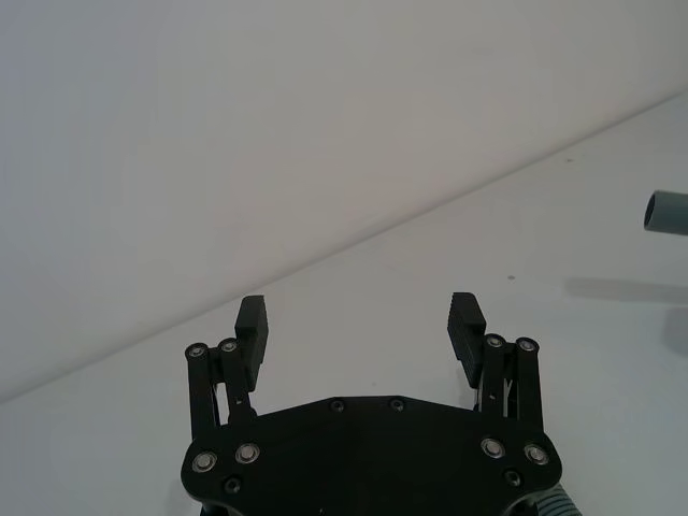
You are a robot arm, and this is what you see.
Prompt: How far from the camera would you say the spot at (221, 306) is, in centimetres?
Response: Approx. 45.5 centimetres

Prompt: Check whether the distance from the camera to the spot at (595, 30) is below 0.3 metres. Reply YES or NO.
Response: NO

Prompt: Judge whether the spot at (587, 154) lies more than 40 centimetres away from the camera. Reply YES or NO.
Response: YES

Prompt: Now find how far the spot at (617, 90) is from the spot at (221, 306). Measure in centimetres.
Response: Approx. 60.7 centimetres

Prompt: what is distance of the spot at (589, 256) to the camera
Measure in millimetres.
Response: Approx. 381 millimetres

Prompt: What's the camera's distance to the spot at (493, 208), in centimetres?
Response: Approx. 50.1 centimetres

